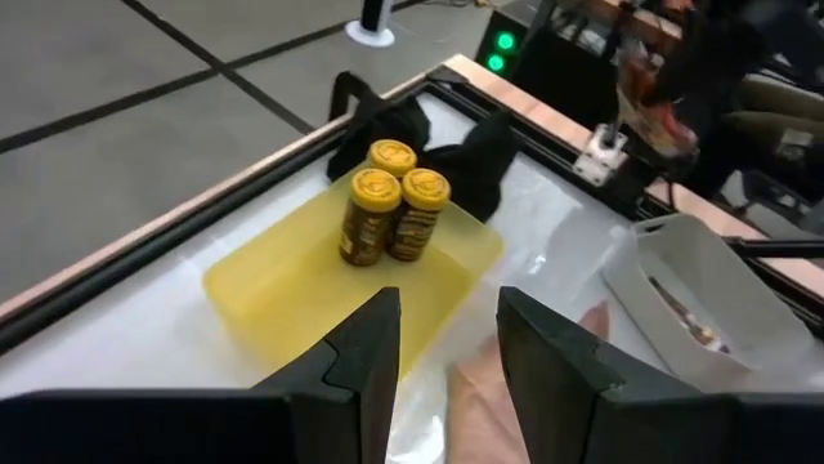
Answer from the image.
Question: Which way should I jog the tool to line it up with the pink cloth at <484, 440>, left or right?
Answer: right

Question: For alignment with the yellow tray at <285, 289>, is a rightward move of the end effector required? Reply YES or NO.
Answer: NO

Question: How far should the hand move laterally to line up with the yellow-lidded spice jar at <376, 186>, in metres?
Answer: left 0.048

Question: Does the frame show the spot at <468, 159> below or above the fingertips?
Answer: above

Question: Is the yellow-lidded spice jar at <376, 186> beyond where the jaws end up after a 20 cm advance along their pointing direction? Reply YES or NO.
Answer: YES

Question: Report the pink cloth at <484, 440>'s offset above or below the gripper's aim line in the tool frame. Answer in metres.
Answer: down 0.235

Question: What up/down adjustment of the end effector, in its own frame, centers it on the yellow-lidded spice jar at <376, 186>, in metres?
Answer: down 0.037

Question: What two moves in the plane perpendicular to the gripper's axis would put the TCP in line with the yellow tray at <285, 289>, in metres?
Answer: left 0.146, down 0.144

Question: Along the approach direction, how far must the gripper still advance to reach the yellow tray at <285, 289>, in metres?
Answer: 0.291

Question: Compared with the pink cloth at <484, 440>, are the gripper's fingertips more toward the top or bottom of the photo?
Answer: top

